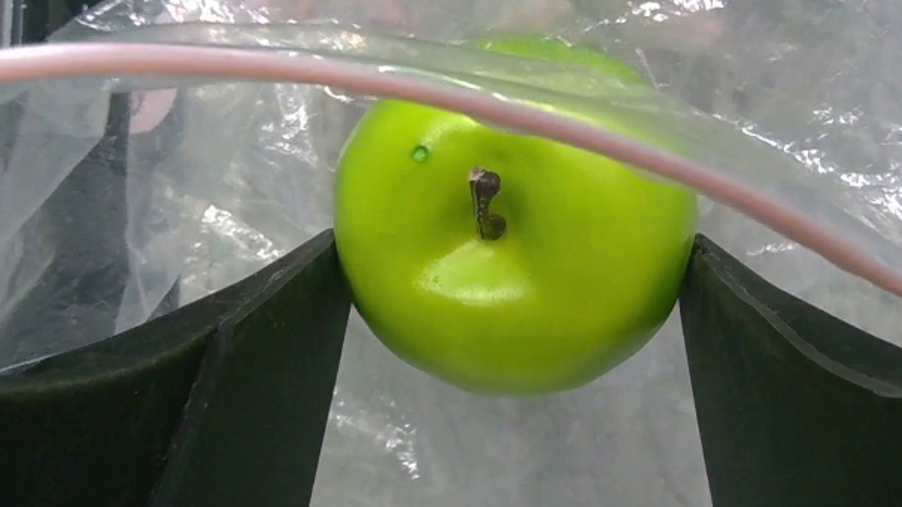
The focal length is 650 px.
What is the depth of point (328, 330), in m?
0.128
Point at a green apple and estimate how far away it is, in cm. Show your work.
Pixel: (512, 242)
Endpoints: (334, 215), (669, 311)
Size in pixels = √((669 − 334)² + (311 − 215)²) = 348 px
Physical size ≈ 6.7 cm
Distance from the camera = focal length × physical size ÷ size in pixels = 650 × 6.7 ÷ 348 = 12.5 cm
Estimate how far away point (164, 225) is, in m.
0.246
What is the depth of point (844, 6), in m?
0.232
